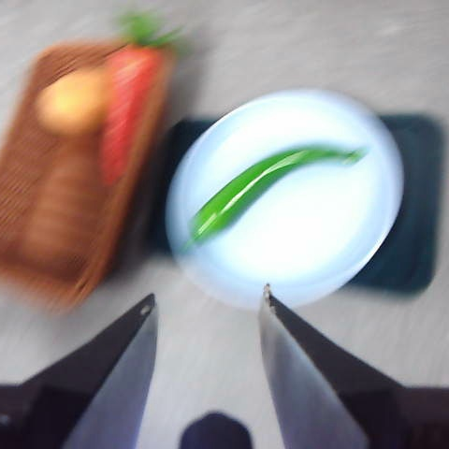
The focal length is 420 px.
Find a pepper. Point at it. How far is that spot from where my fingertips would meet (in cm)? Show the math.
Where the fingertips would meet: pixel (212, 324), depth ≈ 12.3 cm
Pepper: pixel (222, 210), depth ≈ 37.9 cm
Ahead = object depth − fingertip depth = 37.9 − 12.3 = 25.6 cm
Right of the fingertips ≈ 1.0 cm
Down from the fingertips ≈ -4.1 cm
Total distance = √(ahead² + right² + down²) = √(25.6² + 1.0² + (-4.1)²) = 25.9 cm
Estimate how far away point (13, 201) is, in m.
0.48
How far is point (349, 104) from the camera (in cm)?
39.1
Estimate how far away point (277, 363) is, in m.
0.11
